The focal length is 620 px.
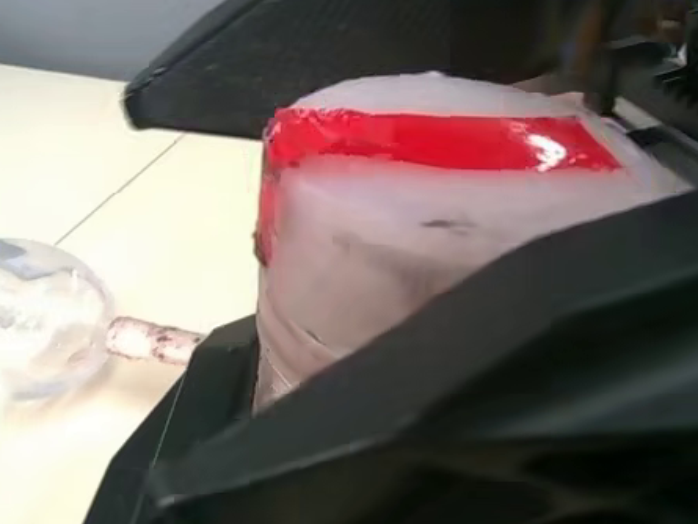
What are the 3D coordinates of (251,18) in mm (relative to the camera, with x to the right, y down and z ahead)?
(-13, -32, 81)

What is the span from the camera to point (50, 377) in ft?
0.842

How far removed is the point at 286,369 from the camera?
66 millimetres

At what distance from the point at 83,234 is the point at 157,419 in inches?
13.55

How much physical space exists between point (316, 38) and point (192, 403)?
51mm

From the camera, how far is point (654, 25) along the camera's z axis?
10.0 centimetres

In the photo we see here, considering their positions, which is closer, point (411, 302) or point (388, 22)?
point (411, 302)

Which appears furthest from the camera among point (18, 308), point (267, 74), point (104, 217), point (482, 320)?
point (104, 217)

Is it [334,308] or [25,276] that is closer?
[334,308]

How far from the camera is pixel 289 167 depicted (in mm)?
62

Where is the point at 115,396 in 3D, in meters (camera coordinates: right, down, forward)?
(-0.102, 0.059, 0.269)

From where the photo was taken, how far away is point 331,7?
83 millimetres

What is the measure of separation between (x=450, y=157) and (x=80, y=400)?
0.820 feet

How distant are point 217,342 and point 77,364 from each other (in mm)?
207

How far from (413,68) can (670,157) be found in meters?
0.041

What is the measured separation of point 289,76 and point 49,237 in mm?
335

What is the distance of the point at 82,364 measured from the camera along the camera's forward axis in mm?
258

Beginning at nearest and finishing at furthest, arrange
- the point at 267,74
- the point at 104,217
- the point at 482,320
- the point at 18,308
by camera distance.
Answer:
1. the point at 482,320
2. the point at 267,74
3. the point at 18,308
4. the point at 104,217

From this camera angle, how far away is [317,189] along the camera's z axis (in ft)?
0.192

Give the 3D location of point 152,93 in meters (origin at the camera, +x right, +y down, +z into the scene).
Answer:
(-0.026, -0.023, 0.083)

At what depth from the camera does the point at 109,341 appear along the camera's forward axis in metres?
0.247

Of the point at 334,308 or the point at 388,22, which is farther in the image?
the point at 388,22

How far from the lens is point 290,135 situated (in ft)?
0.213
